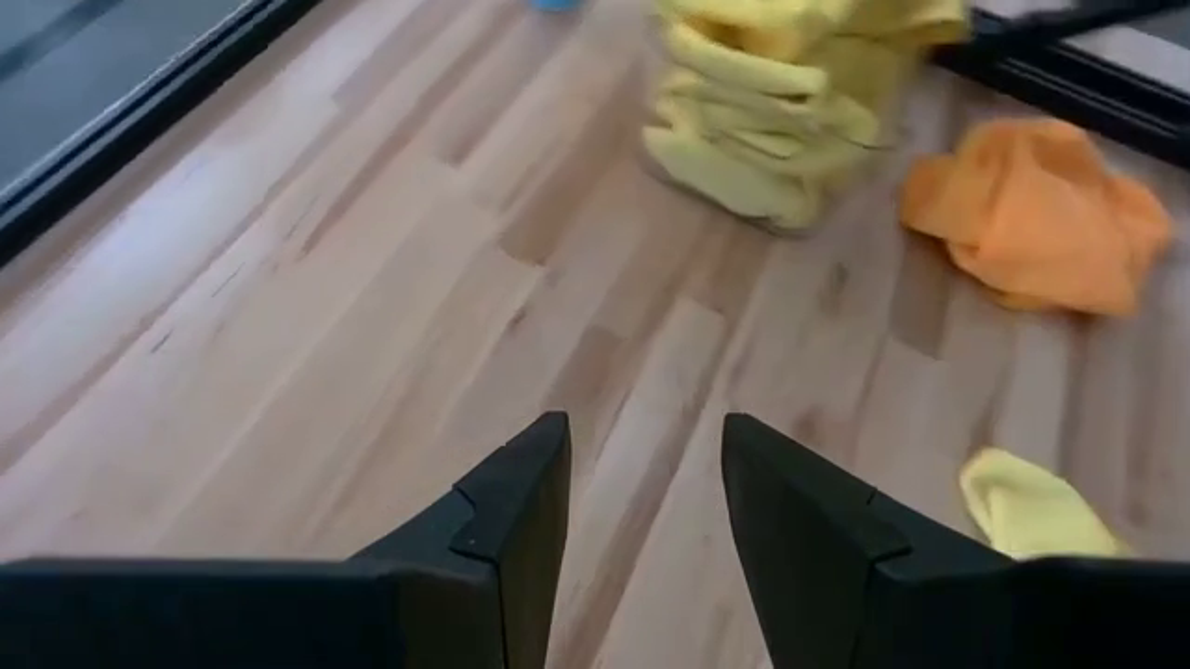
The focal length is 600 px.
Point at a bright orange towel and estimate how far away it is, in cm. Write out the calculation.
Location: (1055, 229)
Opposite edges: (959, 150), (1138, 292)
Apparent size = sqrt((1138 - 959)^2 + (292 - 150)^2) = 228 px
Physical size: about 15.8 cm
Distance from the camera = focal length * physical size / apparent size = 600 * 15.8 / 228 = 41.6 cm
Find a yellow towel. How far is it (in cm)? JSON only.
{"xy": [1034, 517], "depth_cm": 34.7}
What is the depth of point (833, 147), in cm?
37.5
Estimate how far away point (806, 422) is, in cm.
37.7
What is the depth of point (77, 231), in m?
0.370
